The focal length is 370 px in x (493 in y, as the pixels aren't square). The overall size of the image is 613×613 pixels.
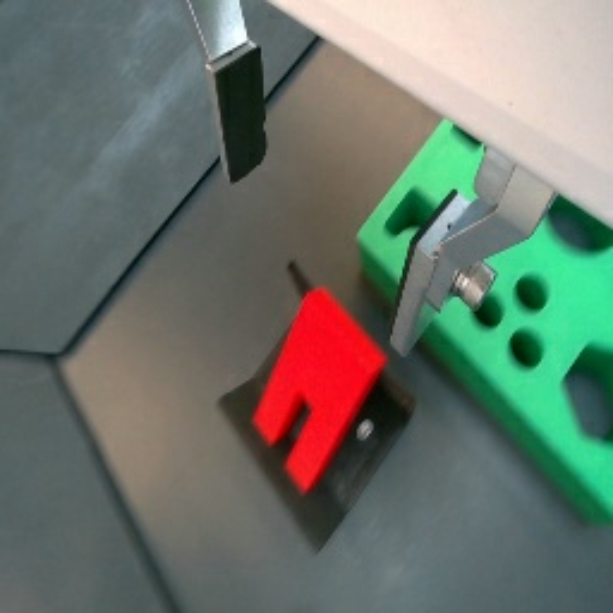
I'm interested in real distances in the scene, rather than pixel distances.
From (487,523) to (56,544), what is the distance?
0.345 meters

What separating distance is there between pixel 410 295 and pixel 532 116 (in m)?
0.066

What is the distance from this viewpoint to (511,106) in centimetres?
6.4

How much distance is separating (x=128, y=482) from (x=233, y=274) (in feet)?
0.590

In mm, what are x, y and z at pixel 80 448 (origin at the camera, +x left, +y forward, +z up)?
(211, 357, -103)

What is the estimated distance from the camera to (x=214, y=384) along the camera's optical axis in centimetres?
35.6

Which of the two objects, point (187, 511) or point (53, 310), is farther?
point (53, 310)

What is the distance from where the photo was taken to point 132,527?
0.339 m

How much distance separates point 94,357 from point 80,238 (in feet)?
0.311

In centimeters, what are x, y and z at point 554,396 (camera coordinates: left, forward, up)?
(-17.1, 24.8, -4.5)

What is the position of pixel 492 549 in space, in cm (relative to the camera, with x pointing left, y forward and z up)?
(-14.4, 27.7, -13.6)

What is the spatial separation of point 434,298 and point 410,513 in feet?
0.721

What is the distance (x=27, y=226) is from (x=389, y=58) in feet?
1.354

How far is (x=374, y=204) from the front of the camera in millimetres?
366

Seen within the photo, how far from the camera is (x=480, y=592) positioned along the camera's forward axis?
27.2cm

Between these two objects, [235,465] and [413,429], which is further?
[235,465]

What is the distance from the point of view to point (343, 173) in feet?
1.253

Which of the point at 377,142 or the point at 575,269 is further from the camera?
the point at 377,142

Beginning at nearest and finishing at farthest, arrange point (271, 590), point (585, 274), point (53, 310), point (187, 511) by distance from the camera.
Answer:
point (585, 274)
point (271, 590)
point (187, 511)
point (53, 310)

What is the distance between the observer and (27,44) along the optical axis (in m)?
0.347

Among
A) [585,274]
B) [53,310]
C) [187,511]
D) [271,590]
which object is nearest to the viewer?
[585,274]

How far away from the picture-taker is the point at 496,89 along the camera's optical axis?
0.065 meters

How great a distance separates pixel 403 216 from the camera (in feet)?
1.078
